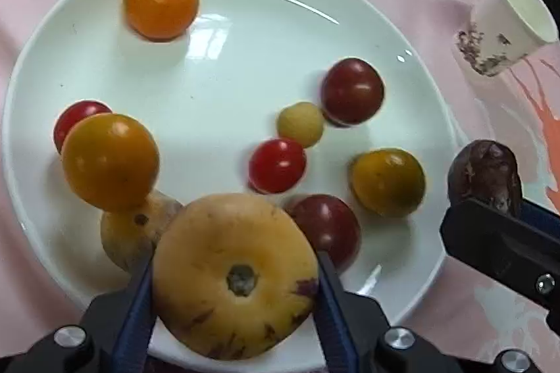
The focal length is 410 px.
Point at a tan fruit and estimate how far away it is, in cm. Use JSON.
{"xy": [234, 270], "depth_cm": 9.6}
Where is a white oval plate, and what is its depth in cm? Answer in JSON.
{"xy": [208, 91], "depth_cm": 23.3}
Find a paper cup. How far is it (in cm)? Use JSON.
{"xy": [512, 24], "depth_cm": 24.1}
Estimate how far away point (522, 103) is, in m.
0.308
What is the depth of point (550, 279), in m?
0.078
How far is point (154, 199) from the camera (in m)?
0.172
